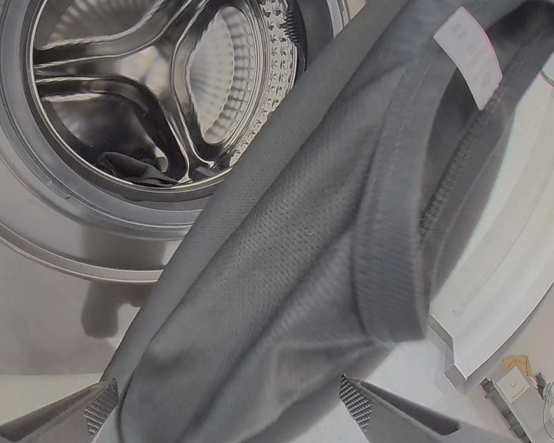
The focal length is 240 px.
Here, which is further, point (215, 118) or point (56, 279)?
point (215, 118)

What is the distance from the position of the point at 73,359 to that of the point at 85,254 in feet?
0.65

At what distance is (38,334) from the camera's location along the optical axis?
6.66 inches

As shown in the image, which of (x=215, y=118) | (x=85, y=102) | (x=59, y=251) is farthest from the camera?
(x=215, y=118)

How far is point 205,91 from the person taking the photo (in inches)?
17.61

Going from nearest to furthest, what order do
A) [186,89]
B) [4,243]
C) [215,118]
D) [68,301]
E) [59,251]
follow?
1. [4,243]
2. [59,251]
3. [68,301]
4. [186,89]
5. [215,118]

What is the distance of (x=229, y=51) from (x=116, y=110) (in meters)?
0.25

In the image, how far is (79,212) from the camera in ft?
0.53

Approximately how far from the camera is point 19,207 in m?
0.12

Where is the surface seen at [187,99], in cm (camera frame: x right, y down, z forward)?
(-16.4, -24.8, 42.9)

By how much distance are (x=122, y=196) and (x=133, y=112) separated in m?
0.27

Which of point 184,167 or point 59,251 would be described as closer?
point 59,251

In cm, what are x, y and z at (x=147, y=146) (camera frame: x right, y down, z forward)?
(-25.7, -16.4, 43.9)

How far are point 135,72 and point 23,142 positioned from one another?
12.36 inches

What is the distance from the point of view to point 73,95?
0.30 m

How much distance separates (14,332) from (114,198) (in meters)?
0.21

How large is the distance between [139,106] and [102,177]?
257 mm

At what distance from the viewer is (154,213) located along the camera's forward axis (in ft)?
0.71

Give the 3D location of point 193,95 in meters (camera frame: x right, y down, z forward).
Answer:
(-0.152, -0.257, 0.433)

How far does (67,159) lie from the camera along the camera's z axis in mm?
170

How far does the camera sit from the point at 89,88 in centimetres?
31.2

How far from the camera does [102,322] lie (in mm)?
224

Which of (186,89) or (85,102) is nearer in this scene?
(85,102)
